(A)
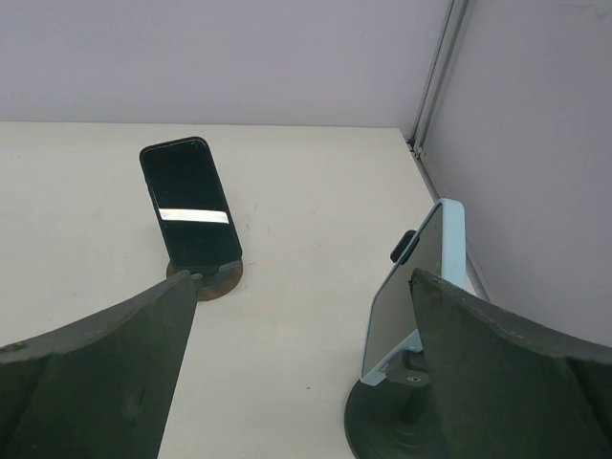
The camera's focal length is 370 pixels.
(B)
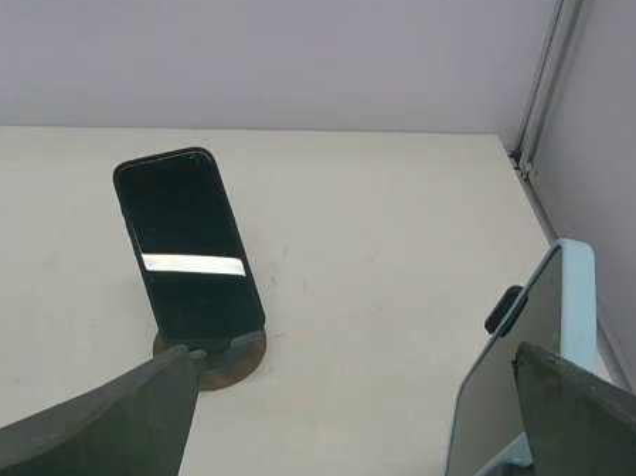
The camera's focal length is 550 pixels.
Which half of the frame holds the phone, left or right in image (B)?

left

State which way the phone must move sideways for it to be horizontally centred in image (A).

right

